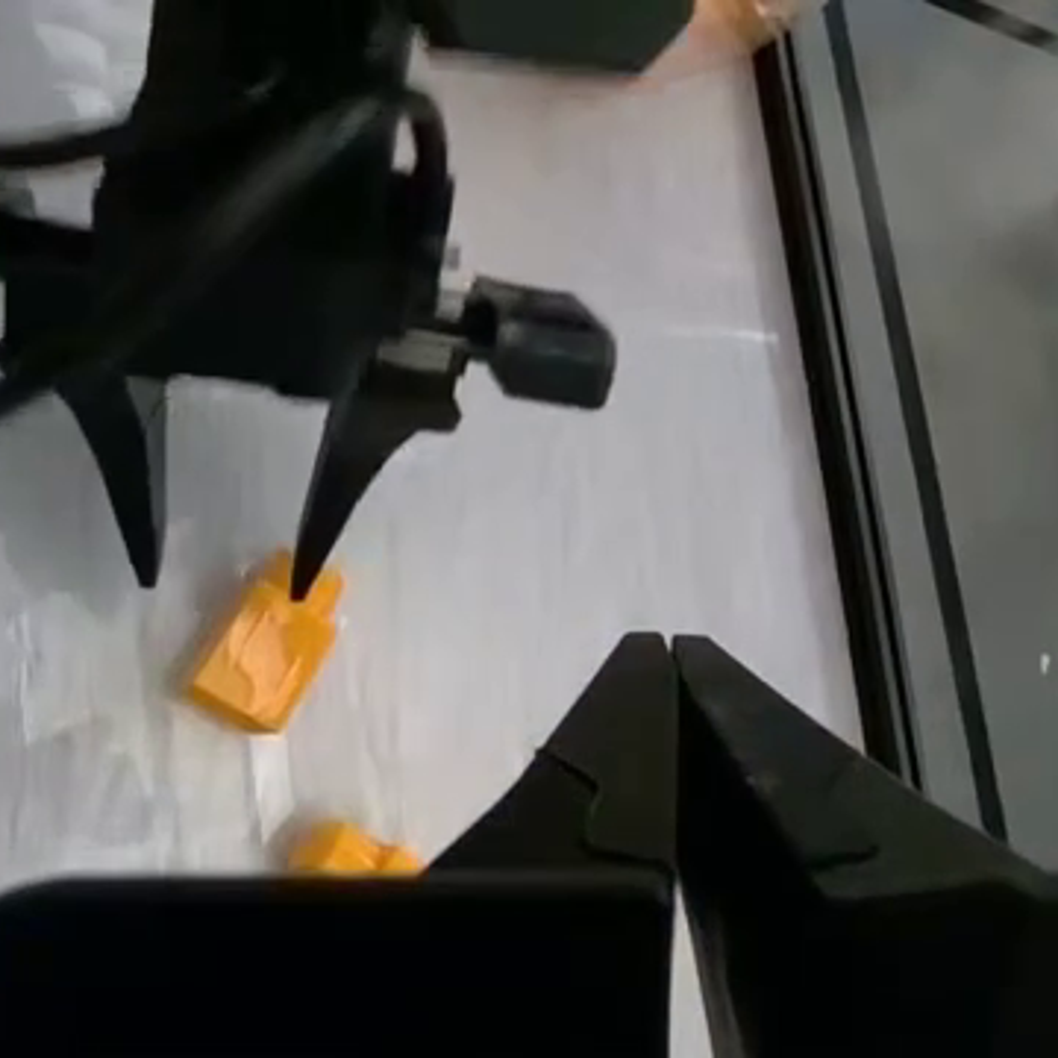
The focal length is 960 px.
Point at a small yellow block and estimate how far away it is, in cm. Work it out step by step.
Pixel: (260, 662)
Edge pixels: (231, 617), (317, 668)
Size in pixels = sqrt((317 - 231)^2 + (668 - 617)^2) = 100 px
Physical size: about 3.1 cm
Depth = focal length * physical size / size in pixels = 960 * 3.1 / 100 = 29.8 cm
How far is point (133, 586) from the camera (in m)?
0.307
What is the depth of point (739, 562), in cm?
45.0
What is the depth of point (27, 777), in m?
0.281
